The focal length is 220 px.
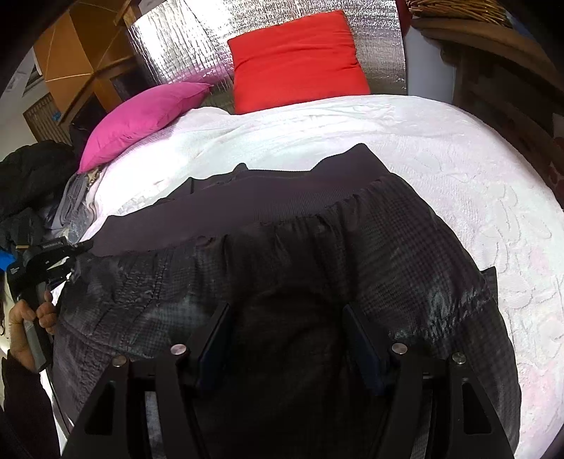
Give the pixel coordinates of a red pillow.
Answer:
(296,60)

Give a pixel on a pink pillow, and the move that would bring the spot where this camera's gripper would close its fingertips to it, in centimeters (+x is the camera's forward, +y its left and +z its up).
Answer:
(141, 117), offset (25.2, 36.8, 36.8)

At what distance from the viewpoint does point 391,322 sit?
0.109 metres

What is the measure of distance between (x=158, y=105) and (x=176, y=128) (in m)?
0.099

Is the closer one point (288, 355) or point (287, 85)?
point (288, 355)

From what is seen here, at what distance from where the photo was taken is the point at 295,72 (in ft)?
1.566

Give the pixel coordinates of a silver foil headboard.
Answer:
(183,46)

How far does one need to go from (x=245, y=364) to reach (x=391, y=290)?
0.095m

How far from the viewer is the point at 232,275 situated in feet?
0.458

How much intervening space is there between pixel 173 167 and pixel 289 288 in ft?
1.461

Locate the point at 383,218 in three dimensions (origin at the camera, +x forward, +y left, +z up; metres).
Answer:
(0.144, -0.069, 0.022)

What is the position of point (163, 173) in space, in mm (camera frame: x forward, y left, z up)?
(431, 292, 177)

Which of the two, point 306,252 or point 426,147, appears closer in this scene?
point 306,252

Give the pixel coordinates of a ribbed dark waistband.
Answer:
(247, 198)

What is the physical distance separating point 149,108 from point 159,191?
0.272 m

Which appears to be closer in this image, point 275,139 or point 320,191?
point 320,191

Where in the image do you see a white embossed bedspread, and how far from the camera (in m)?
(458,170), 0.205 m

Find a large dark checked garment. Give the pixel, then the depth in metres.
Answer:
[317, 254], 0.142 metres

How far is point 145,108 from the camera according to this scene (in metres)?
0.396

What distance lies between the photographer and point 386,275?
12.2 cm

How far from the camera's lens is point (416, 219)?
13.1 centimetres

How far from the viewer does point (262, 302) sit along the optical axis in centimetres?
12.8

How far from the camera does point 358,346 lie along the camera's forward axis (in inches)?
3.50
